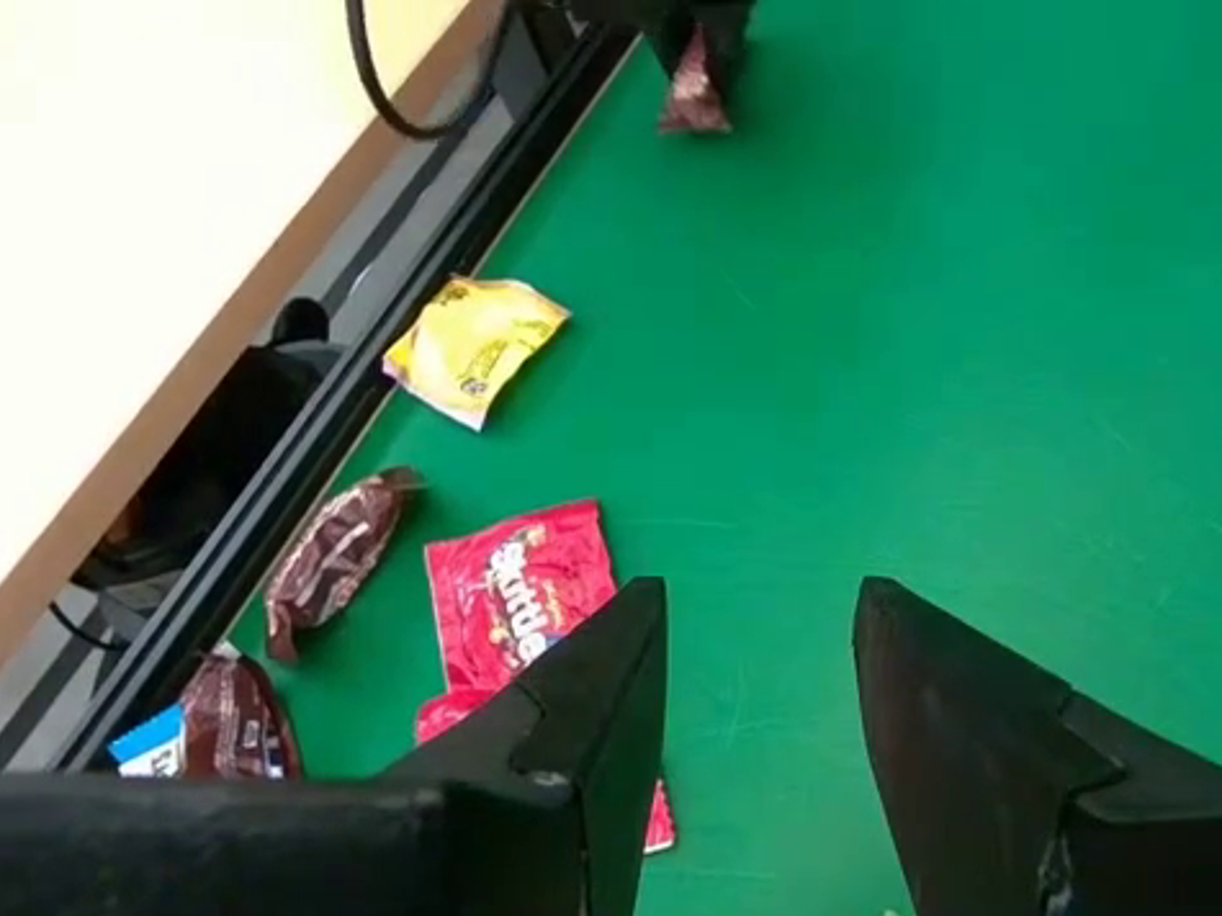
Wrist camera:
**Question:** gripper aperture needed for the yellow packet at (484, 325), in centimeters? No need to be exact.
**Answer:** The yellow packet at (484, 325): about 7 centimeters.

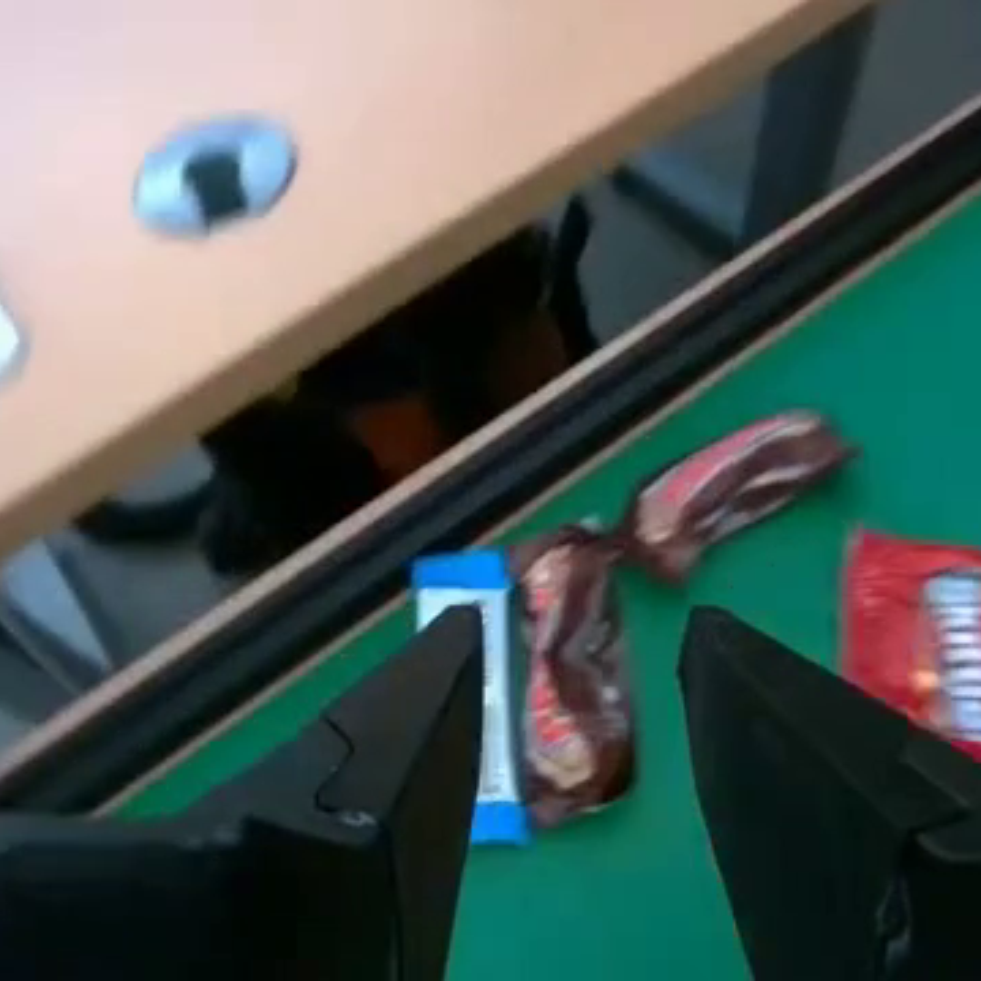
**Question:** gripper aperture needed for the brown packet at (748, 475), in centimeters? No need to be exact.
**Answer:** The brown packet at (748, 475): about 3 centimeters.

